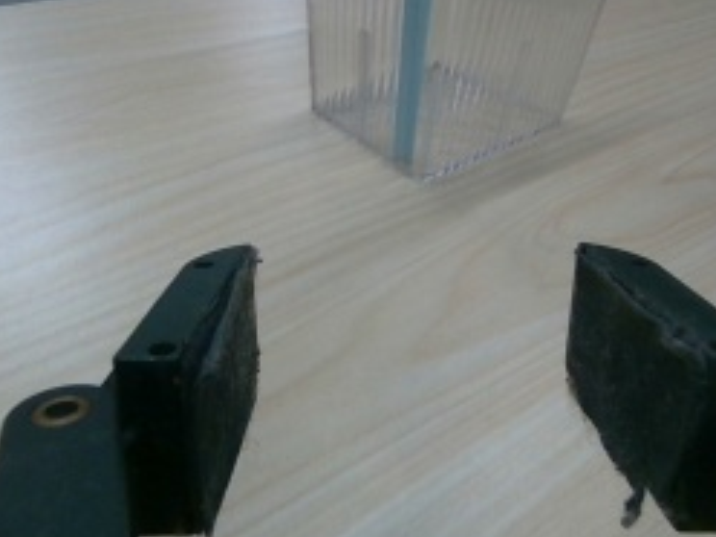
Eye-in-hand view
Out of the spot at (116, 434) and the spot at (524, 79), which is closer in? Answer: the spot at (116, 434)
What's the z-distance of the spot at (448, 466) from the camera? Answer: approximately 16.1 centimetres
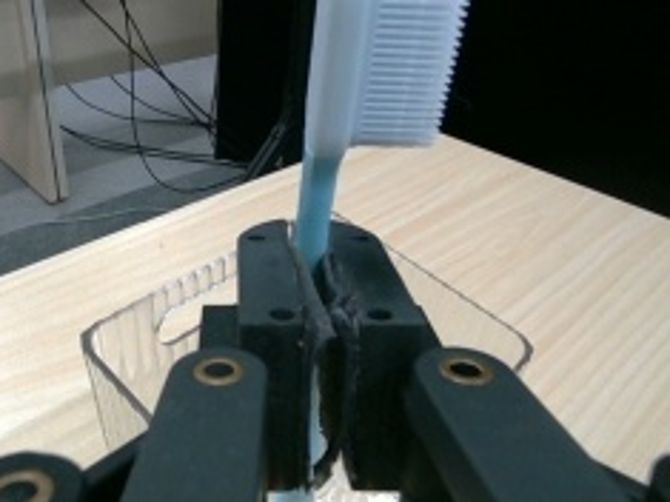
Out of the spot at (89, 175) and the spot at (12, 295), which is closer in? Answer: the spot at (12, 295)
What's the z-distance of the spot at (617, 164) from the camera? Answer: approximately 101.3 centimetres
